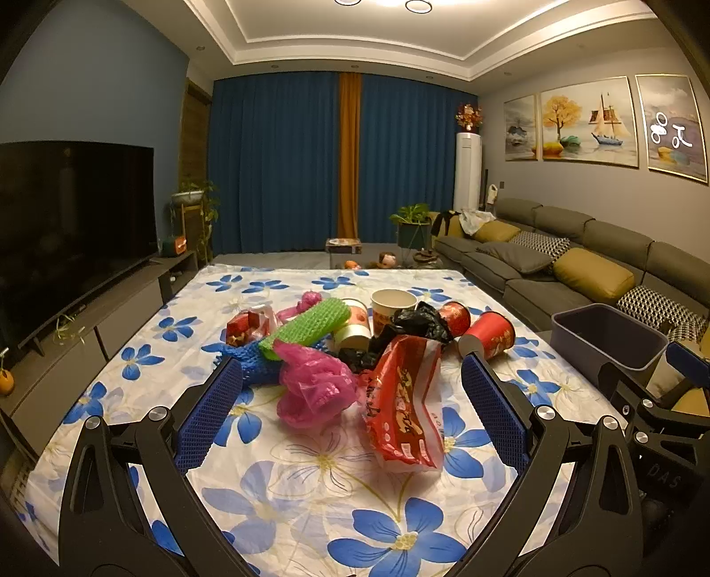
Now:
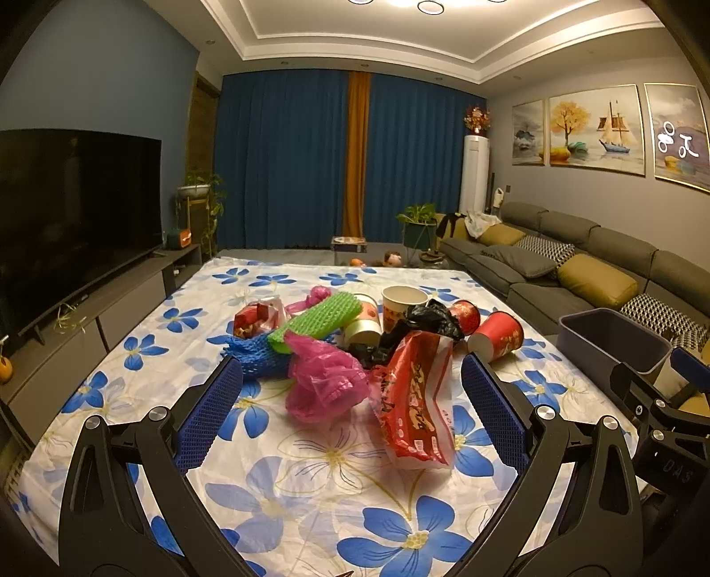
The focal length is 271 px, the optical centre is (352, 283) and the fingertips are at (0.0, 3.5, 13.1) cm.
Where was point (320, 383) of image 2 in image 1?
[308, 390]
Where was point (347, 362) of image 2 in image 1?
[335, 368]
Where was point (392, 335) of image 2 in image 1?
[380, 340]
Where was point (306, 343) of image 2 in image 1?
[294, 351]
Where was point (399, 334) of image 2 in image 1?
[386, 339]
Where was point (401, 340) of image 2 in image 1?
[387, 345]
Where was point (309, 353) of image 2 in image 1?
[298, 361]
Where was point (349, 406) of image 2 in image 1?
[339, 411]
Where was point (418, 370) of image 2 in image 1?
[405, 375]
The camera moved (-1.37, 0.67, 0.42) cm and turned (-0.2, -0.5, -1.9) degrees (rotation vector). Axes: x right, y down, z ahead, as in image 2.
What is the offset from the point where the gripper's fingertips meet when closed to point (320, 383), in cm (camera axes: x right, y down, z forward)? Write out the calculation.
In image 1: (308, 390)
Lens distortion: too large to triangulate
Depth ≈ 24.3 cm
Right of the camera ≈ -3.0 cm
Down from the camera ≈ 9.5 cm
From the fingertips = (right, down, depth) − fingertips = (-3.0, 9.5, 24.3) − (0.0, 3.5, 13.1) = (-3.0, 6.0, 11.2) cm
Between the fingers? no
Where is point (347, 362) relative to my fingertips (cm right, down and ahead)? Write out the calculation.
In image 1: (335, 368)
Lens distortion: too large to triangulate
Depth ≈ 27.7 cm
Right of the camera ≈ -0.5 cm
Down from the camera ≈ 8.4 cm
From the fingertips = (right, down, depth) − fingertips = (-0.5, 8.4, 27.7) − (0.0, 3.5, 13.1) = (-0.5, 4.9, 14.6) cm
Between the fingers? no
